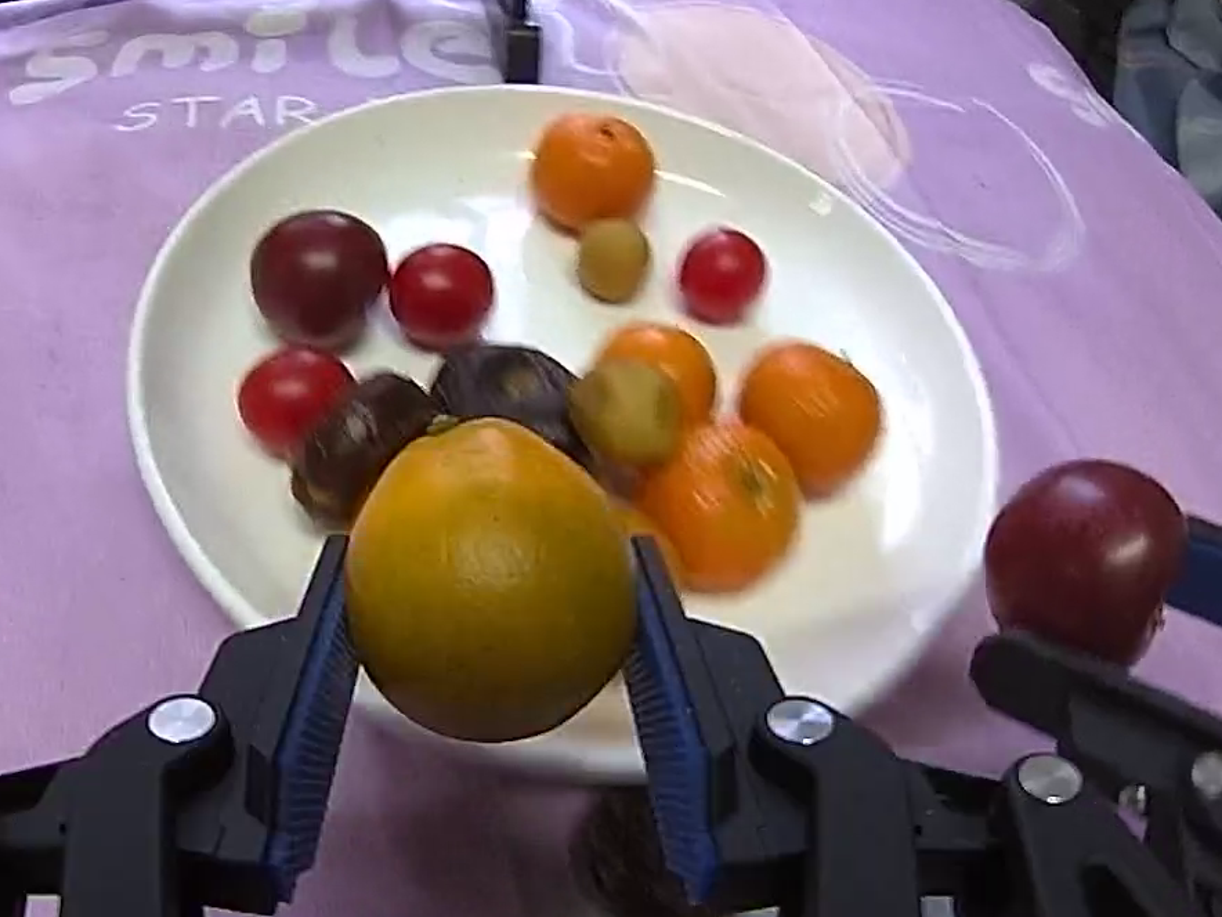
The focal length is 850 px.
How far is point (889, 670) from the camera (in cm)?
16.7
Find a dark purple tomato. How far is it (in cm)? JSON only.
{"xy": [1087, 549], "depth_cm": 10.7}
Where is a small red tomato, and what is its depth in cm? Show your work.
Position in the image: (441, 286)
Edges: (390, 297), (492, 297)
Apparent size = 492 - 390 = 102 px
Actual size ≈ 3.0 cm
Depth = focal length · actual size / apparent size = 850 · 3.0 / 102 = 25.0 cm
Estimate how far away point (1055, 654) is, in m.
0.106
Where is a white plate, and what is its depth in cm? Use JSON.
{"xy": [886, 555], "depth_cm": 21.6}
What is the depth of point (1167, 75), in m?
0.792
